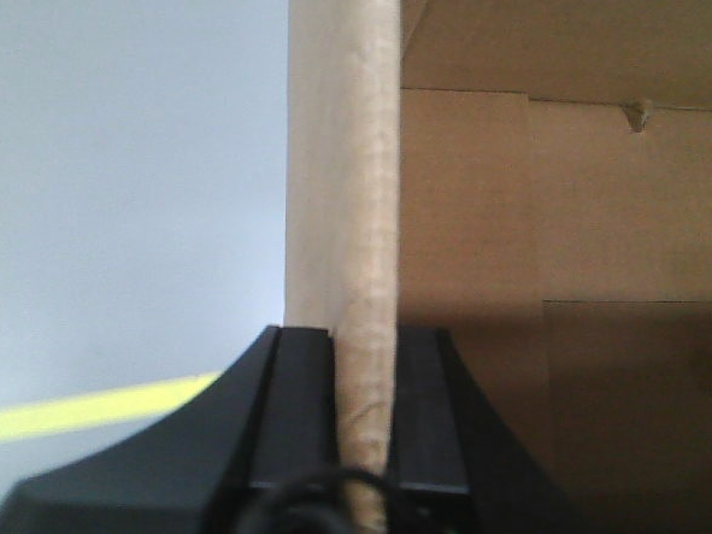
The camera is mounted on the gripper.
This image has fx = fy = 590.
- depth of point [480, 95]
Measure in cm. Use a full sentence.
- Measured from the camera, point [480, 95] is 36 cm away.
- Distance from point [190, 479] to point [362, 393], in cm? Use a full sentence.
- Going straight from point [362, 393] to point [190, 479] covers 3 cm.
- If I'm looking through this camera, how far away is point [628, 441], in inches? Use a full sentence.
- The depth of point [628, 441] is 14 in.
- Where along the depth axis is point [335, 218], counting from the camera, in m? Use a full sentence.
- Point [335, 218] is at a depth of 0.11 m.
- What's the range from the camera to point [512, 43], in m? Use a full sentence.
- Seen from the camera, point [512, 43] lies at a depth of 0.30 m.
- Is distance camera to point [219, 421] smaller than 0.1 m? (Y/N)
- Y
